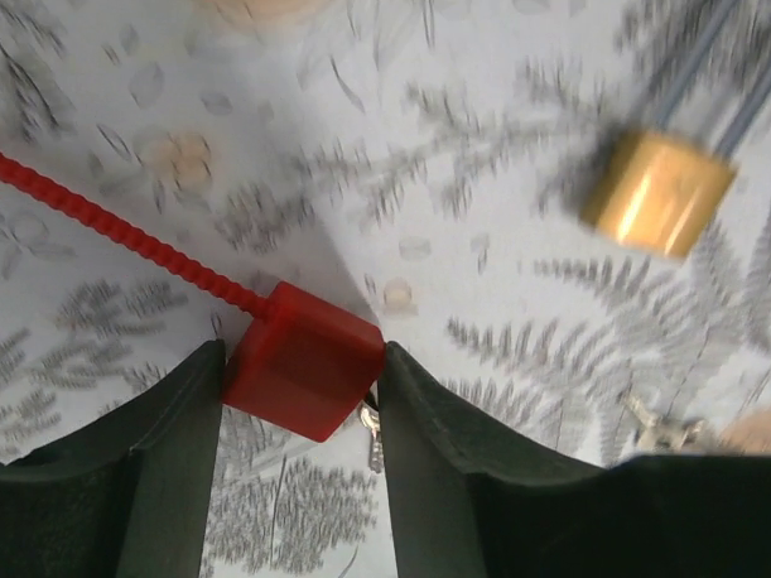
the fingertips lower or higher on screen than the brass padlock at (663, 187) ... lower
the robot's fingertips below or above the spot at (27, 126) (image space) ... below
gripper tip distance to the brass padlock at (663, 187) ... 3.9in
